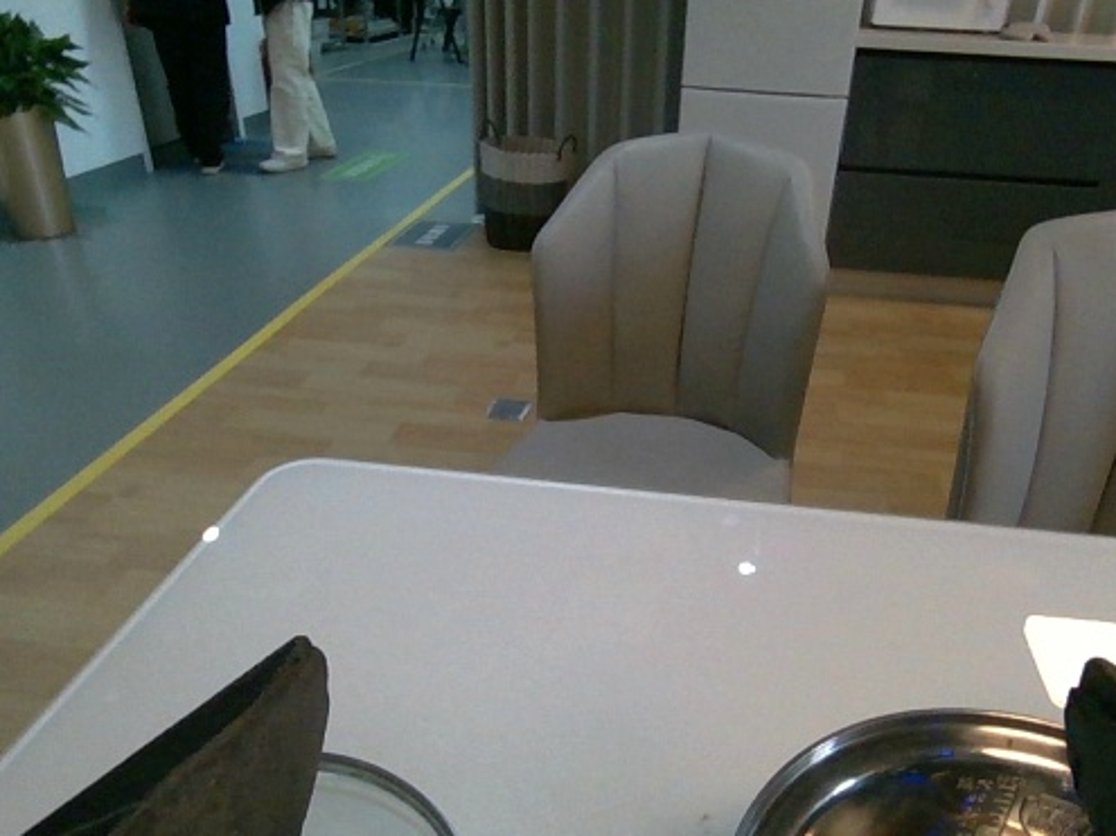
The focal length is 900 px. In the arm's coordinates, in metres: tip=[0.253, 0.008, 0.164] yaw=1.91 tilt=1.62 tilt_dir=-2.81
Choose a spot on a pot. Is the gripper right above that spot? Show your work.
Pot: pixel (796, 816)
Where the gripper would land: below the image
Gap right in the image ~ 0.068 m
Gap up in the image ~ 0.167 m
Image right, in the arm's axes = (cos(yaw), sin(yaw)) = (cos(1.91), sin(1.91)) = (-0.333, 0.943)
Image up, in the arm's axes = (-sin(yaw), cos(yaw)) = (-0.943, -0.333)
Move = gap right * image right + gap up * image up = 0.068 * (-0.333, 0.943) + 0.167 * (-0.943, -0.333) = (-0.180, 0.009) m
Goal = tip + move = (0.253, 0.008) + (-0.180, 0.009) = (0.073, 0.017) m
Distance to move = sqrt((-0.180)**2 + 0.009**2) = 0.180 m
Lined up (within 0.02 m)? 0.180 >= 0.02, so no
